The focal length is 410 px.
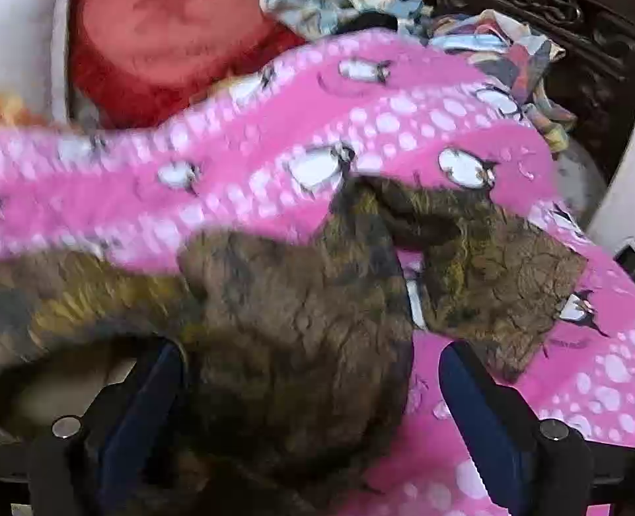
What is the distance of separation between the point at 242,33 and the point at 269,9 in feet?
0.18

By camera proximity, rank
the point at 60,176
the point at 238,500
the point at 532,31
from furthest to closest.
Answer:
the point at 532,31
the point at 60,176
the point at 238,500

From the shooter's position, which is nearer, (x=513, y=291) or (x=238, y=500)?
(x=238, y=500)

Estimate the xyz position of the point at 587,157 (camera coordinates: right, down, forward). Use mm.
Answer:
(366, -130, 448)

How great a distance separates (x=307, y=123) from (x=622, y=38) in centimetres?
50.0

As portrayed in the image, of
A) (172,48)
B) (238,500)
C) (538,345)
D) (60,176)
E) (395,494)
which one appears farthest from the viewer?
(172,48)

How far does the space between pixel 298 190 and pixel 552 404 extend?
22.3cm

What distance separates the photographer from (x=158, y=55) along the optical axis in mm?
499

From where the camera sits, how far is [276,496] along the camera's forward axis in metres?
0.14

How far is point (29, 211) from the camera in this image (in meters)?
0.27

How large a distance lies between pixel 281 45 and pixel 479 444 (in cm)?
56.9

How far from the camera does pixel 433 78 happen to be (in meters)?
0.34

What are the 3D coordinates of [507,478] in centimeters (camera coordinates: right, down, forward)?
(3.8, 4.5, 6.7)

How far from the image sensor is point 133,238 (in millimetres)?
275

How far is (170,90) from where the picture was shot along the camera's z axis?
50.7 centimetres

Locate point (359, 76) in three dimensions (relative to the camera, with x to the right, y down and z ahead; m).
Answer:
(0.038, -0.160, 0.332)

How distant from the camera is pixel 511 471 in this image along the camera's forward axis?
0.215 ft

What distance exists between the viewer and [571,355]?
0.717 feet

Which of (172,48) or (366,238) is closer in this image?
(366,238)

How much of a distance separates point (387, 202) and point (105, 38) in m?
0.55

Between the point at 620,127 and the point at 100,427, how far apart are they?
2.221ft

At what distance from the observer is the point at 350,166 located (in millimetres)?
292
